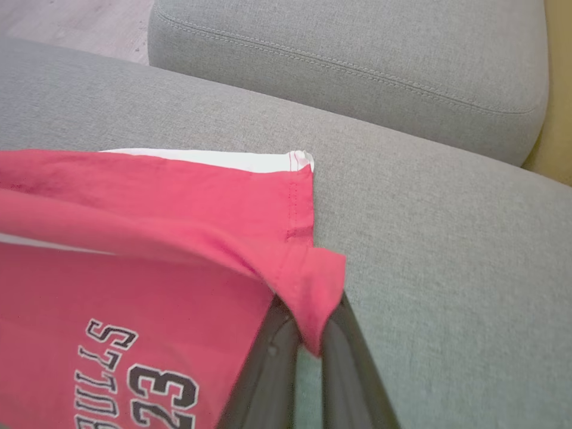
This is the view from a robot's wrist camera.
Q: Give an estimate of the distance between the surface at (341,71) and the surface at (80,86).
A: 27.8 centimeters
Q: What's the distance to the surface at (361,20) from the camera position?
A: 38.2 centimeters
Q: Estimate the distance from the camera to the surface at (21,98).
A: 28.6 centimeters
